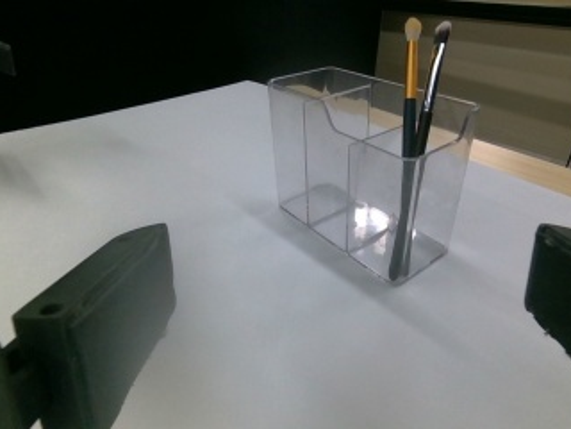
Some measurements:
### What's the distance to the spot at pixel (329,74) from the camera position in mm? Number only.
281

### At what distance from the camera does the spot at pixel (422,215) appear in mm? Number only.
211

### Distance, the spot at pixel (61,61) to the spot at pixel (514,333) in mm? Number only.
1201

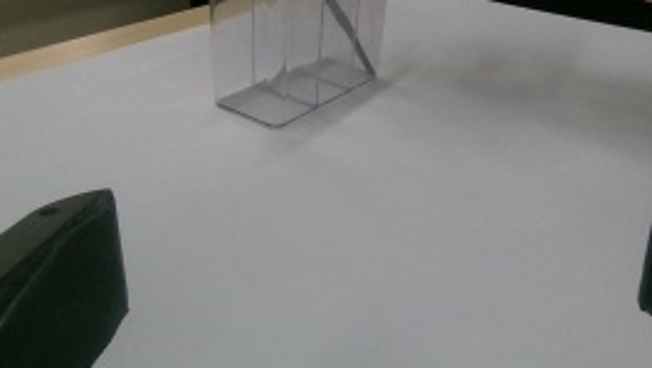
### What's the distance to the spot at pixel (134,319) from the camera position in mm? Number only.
206

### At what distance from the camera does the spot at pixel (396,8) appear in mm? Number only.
598

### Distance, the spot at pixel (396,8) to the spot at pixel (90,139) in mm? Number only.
396

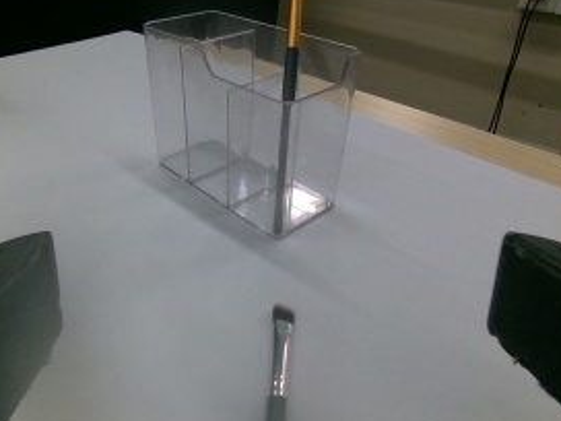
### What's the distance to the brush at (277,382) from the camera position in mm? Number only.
185

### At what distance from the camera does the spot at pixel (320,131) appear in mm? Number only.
244

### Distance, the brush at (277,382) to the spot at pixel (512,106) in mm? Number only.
1414

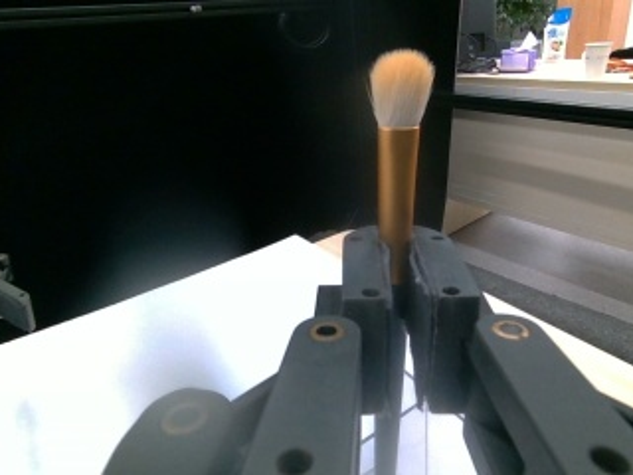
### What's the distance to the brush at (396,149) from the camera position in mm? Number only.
87

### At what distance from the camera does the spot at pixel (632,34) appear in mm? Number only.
2005

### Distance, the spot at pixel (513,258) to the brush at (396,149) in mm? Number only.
1798

